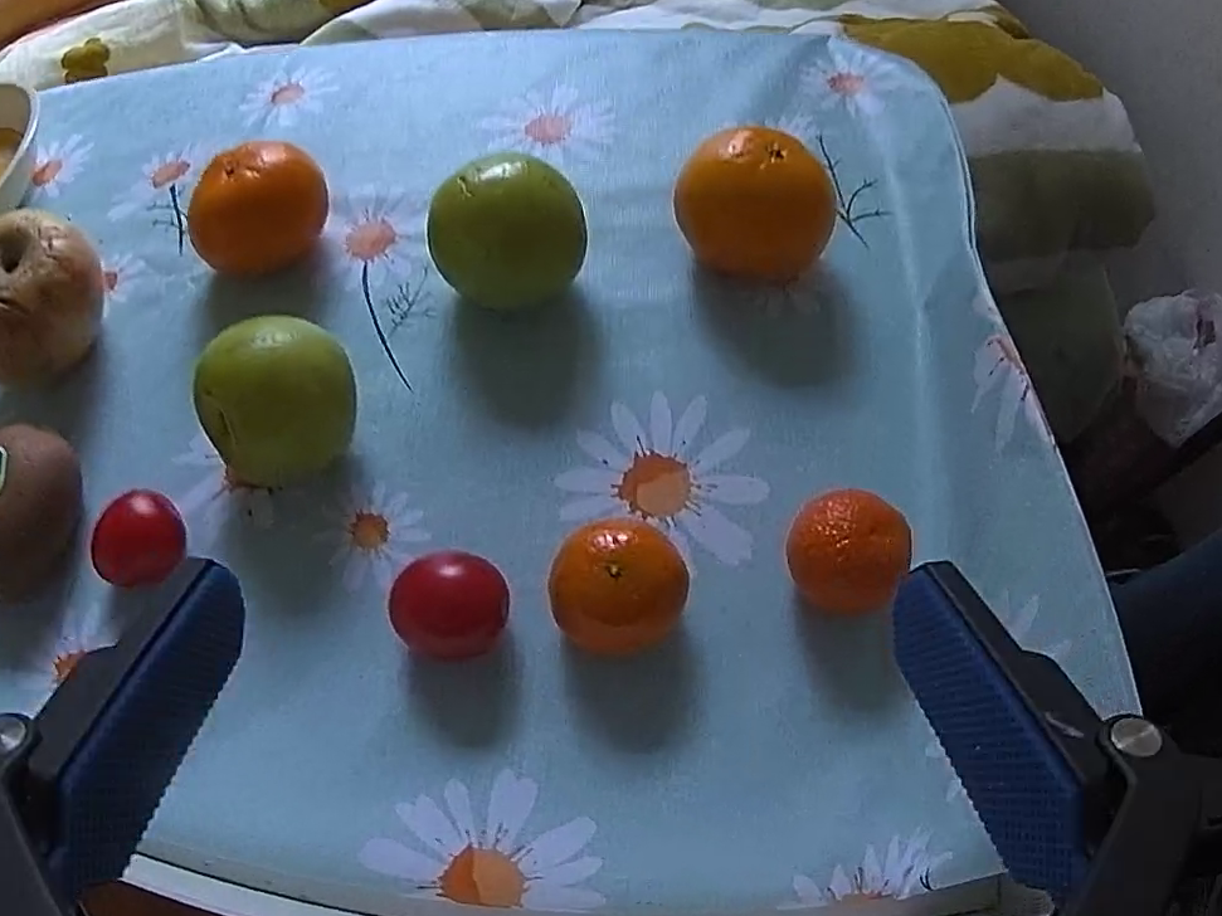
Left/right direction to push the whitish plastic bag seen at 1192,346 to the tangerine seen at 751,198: left.
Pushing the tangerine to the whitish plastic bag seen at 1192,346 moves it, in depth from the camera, farther
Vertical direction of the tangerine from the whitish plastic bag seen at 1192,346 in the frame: up
